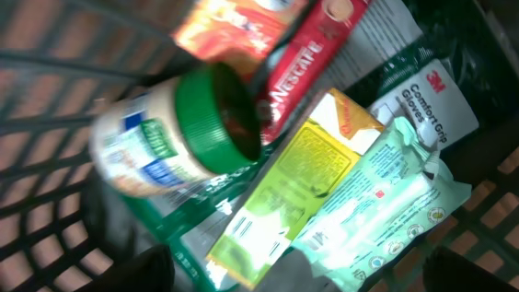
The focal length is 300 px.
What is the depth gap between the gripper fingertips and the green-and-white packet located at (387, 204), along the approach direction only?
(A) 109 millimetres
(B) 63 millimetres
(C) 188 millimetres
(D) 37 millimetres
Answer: (A)
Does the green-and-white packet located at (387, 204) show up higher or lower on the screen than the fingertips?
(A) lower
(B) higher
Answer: (B)
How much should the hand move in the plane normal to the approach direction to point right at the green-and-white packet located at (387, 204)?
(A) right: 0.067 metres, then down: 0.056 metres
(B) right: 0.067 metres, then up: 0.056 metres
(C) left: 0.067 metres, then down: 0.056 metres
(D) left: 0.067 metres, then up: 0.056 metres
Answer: (A)
